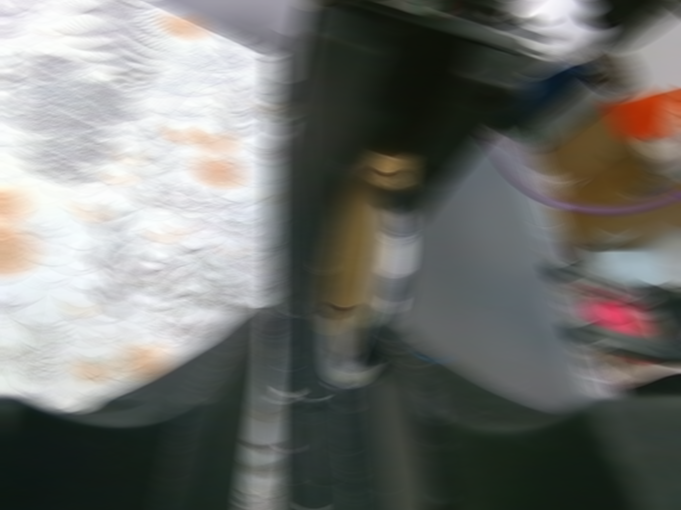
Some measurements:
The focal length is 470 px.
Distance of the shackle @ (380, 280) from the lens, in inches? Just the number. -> 4.8
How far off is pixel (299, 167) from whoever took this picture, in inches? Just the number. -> 6.8
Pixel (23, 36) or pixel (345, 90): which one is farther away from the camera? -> pixel (23, 36)
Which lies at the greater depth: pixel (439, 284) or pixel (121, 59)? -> pixel (439, 284)
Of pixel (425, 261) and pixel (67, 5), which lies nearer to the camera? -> pixel (67, 5)
